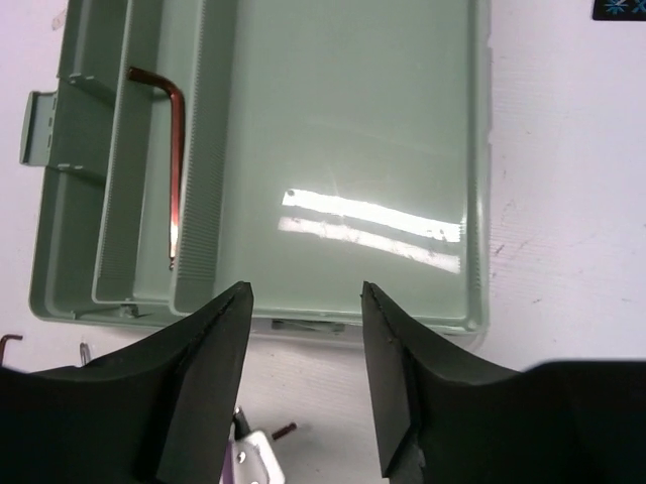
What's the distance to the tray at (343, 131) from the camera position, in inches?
10.0 inches.

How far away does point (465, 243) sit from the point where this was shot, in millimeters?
That's 226 millimeters.

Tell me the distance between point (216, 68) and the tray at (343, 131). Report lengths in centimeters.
About 9.6 centimeters apart.

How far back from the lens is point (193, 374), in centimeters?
Roughly 8.4 centimeters.

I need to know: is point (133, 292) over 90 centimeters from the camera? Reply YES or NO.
NO.

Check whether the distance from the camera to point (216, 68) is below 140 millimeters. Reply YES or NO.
NO.

